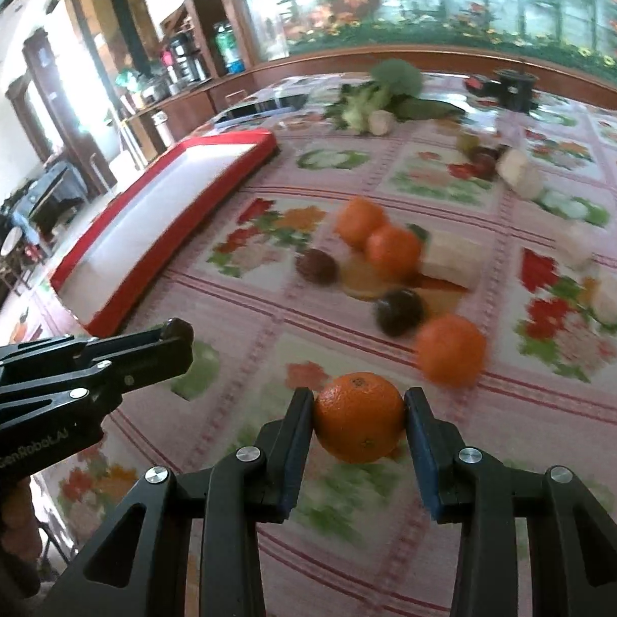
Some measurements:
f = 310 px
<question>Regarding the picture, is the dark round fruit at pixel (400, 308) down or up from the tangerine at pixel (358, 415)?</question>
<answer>Up</answer>
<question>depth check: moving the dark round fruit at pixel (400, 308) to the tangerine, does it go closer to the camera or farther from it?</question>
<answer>Closer</answer>
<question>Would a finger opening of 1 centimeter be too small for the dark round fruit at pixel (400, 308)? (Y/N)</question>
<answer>Y</answer>
